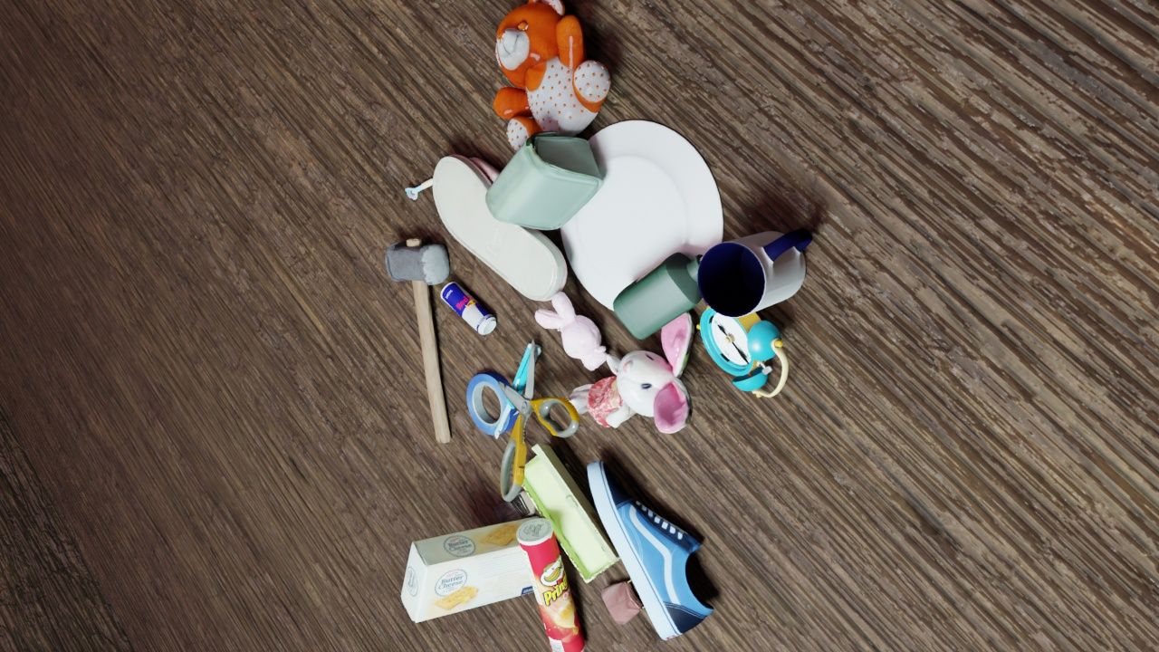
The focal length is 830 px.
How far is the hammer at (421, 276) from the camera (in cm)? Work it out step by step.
Edges: (391, 244), (449, 442)
Physical size parallel to the image plane ≈ 32.0 cm
Size in pixels = √((449 - 391)² + (442 - 244)²) = 206 px
Depth = focal length × physical size / size in pixels = 830 × 32.0 / 206 = 128.9 cm
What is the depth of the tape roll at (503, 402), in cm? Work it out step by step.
Edges: (495, 373), (495, 438)
Physical size parallel to the image plane ≈ 9.8 cm
Size in pixels = 438 - 373 = 65 px
Depth = focal length × physical size / size in pixels = 830 × 9.8 / 65 = 125.1 cm
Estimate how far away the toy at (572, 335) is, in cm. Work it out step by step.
Edges: (550, 299), (607, 359)
Physical size parallel to the image plane ≈ 10.7 cm
Size in pixels = √((607 - 550)² + (359 - 299)²) = 83 px
Depth = focal length × physical size / size in pixels = 830 × 10.7 / 83 = 107.0 cm
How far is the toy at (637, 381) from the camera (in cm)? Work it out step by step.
Edges: (569, 397), (689, 398)
Physical size parallel to the image plane ≈ 14.7 cm
Size in pixels = √((689 - 569)² + (398 - 397)²) = 120 px
Depth = focal length × physical size / size in pixels = 830 × 14.7 / 120 = 101.7 cm
